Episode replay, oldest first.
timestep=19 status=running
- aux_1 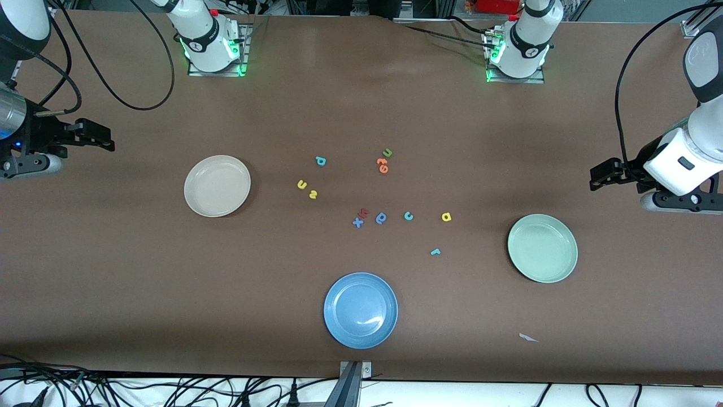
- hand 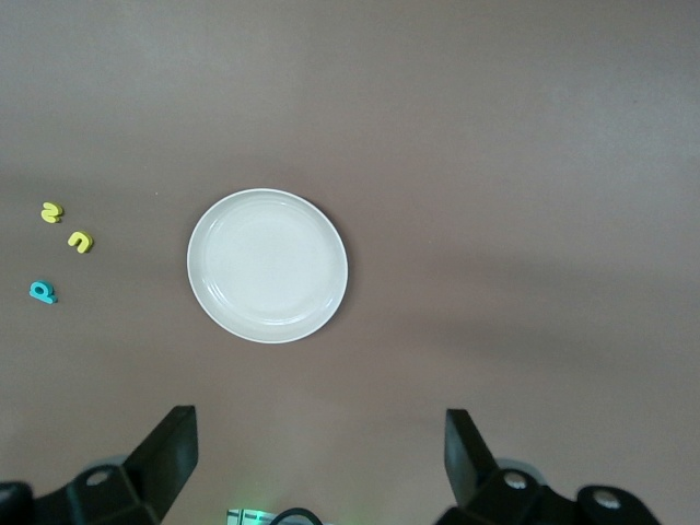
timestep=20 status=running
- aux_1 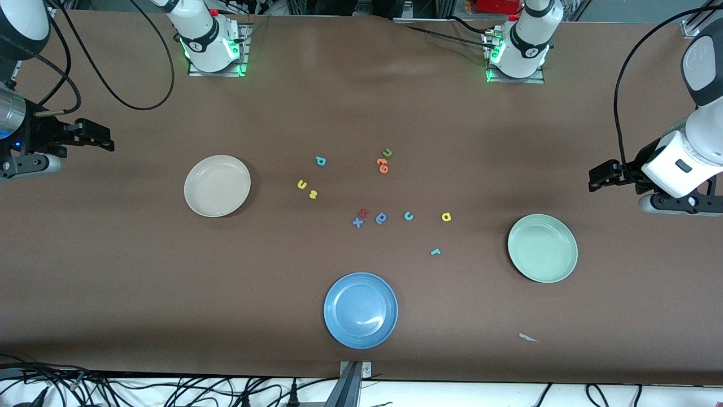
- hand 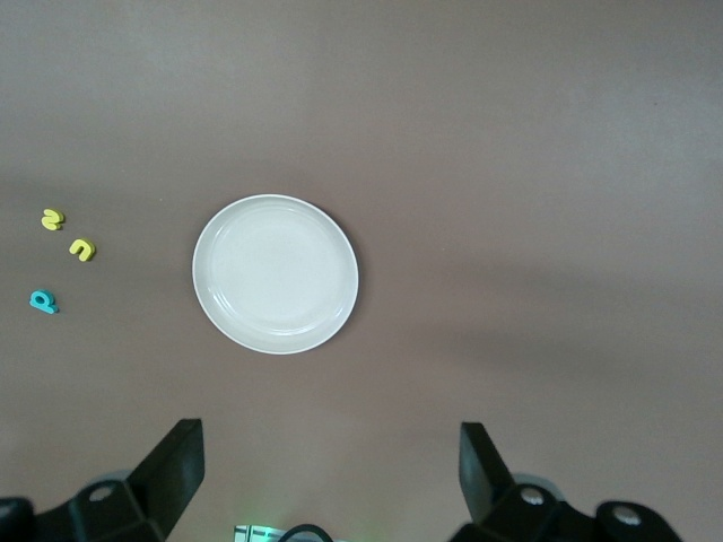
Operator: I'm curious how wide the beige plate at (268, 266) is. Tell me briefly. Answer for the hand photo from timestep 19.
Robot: The physical width of the beige plate at (268, 266) comes out to 7.9 inches.
